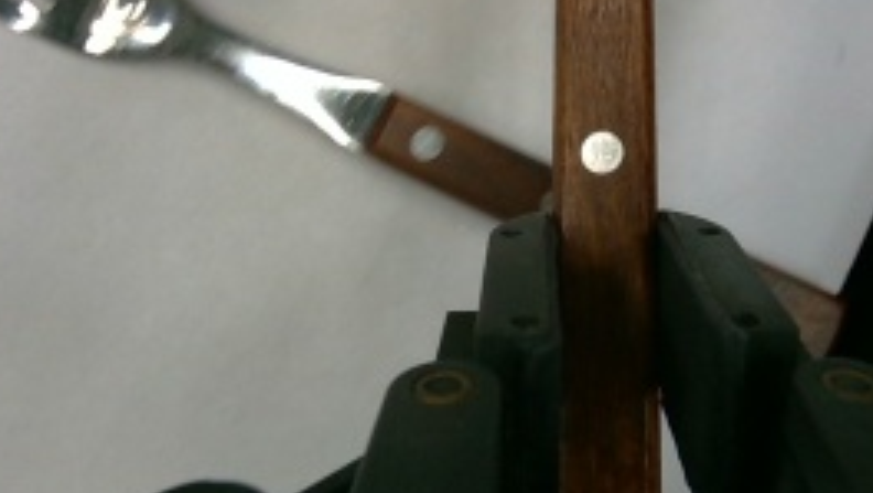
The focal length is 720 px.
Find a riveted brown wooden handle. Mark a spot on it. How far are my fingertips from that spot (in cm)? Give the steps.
Where the fingertips would meet: at (606, 269), depth ≈ 11.4 cm
Riveted brown wooden handle: at (606, 173), depth ≈ 8.8 cm
Forward = object depth - fingertip depth = 8.8 - 11.4 = -2.6 cm
Right of the fingertips ≈ -0.2 cm
Down from the fingertips ≈ -1.3 cm
Distance = √(forward² + right² + down²) = √((-2.6)² + (-0.2)² + (-1.3)²) = 2.9 cm
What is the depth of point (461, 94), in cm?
14.3
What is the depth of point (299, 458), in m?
0.140
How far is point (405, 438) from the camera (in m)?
0.060
